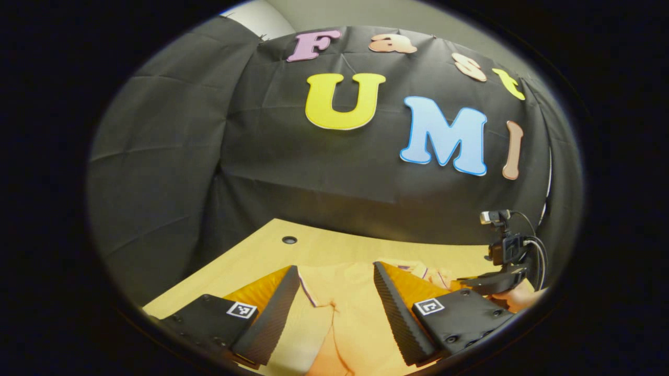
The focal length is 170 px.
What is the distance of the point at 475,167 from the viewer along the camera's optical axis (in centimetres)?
50.8

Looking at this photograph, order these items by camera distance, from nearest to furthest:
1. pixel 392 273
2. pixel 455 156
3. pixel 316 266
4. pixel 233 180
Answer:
pixel 392 273
pixel 316 266
pixel 455 156
pixel 233 180

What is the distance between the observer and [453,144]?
526 mm

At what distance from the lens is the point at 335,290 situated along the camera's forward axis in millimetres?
362

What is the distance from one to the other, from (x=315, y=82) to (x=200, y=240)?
1165mm

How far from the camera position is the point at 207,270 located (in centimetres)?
31.4

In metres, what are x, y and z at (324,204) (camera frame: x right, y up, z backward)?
(-0.040, -0.058, -0.688)

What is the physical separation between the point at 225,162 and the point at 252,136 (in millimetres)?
245

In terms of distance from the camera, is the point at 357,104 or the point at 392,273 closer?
the point at 392,273

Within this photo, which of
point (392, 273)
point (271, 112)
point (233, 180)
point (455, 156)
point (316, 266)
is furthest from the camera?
point (233, 180)

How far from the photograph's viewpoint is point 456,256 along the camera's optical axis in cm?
50.7

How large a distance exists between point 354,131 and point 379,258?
55.0 cm

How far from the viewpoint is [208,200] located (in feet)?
2.547

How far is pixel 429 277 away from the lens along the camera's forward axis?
0.396m

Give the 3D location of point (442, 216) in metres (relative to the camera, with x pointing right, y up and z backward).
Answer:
(0.449, -0.113, -0.587)

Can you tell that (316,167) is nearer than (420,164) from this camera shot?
No

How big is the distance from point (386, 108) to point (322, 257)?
0.681 metres

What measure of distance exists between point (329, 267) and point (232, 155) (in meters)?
0.776

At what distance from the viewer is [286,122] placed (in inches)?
26.38

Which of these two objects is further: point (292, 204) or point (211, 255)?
point (211, 255)

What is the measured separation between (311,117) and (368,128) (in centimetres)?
24.6

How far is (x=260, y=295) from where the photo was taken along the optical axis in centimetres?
8.3

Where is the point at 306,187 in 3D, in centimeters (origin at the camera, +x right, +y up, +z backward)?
(-11.7, 2.6, -69.3)
